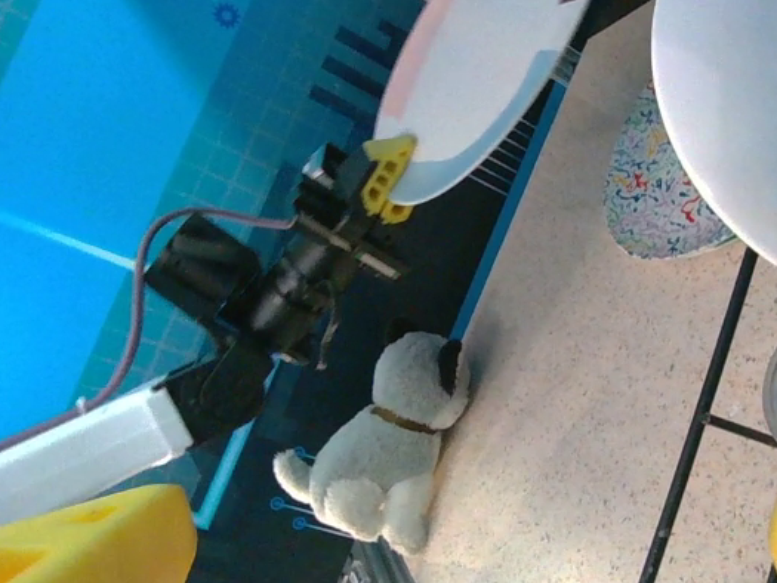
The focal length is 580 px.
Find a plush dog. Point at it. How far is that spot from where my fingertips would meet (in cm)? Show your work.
Where the fingertips would meet: pixel (479, 513), depth ~ 9.3 cm
Plush dog: pixel (388, 441), depth ~ 62.7 cm
Ahead = object depth - fingertip depth = 62.7 - 9.3 = 53.4 cm
Right of the fingertips ~ -9.1 cm
Down from the fingertips ~ 12.0 cm
Distance = sqrt(ahead**2 + right**2 + down**2) = sqrt(53.4**2 + (-9.1)**2 + 12.0**2) = 55.5 cm
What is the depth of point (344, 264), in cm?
44.1
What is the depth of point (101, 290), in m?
0.690
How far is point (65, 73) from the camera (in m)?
0.659
